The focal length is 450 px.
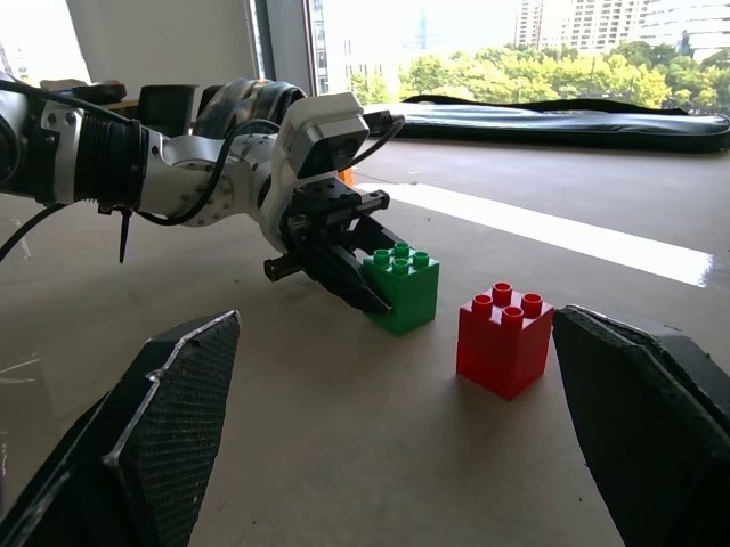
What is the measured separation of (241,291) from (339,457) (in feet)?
0.504

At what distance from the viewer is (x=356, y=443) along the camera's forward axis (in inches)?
7.40

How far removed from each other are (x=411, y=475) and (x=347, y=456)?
0.088 feet

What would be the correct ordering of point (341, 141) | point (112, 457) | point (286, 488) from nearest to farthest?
1. point (112, 457)
2. point (286, 488)
3. point (341, 141)

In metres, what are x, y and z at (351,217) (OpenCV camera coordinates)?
(-0.004, -0.035, 0.292)

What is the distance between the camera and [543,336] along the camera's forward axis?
0.658ft

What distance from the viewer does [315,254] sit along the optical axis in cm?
27.3

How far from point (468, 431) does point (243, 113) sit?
2.922 ft

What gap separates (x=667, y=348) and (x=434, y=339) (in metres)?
0.182

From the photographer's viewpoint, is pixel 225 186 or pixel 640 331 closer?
pixel 640 331

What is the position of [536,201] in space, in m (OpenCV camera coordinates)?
(0.170, -0.068, 0.431)

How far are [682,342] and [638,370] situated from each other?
0.010m

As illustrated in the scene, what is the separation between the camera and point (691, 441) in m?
0.059

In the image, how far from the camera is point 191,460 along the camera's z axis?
0.073 meters

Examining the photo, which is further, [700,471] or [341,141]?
[341,141]

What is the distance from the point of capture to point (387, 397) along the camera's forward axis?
0.692ft

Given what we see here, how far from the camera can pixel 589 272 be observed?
30.4 centimetres

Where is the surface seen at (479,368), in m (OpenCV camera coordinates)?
(0.056, 0.045, 0.209)

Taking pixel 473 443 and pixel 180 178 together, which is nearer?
pixel 473 443

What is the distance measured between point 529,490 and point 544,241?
0.755 feet

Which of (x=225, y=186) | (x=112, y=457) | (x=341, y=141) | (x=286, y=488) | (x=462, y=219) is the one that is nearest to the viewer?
(x=112, y=457)

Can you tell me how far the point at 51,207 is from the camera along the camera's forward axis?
323 millimetres

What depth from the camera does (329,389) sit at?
21.7 cm
